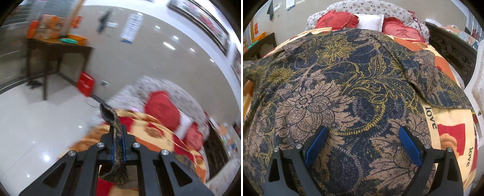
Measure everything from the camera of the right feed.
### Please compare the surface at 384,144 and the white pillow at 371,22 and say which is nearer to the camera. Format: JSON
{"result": "surface at 384,144"}

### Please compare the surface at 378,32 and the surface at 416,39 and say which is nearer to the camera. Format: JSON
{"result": "surface at 378,32"}

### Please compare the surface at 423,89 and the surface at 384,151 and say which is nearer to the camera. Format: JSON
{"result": "surface at 384,151"}

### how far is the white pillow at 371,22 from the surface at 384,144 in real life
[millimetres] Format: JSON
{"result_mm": 813}

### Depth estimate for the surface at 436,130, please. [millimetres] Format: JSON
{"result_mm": 130}

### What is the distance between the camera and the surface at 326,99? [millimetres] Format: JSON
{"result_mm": 129}

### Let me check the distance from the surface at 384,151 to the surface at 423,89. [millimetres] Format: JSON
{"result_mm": 132}

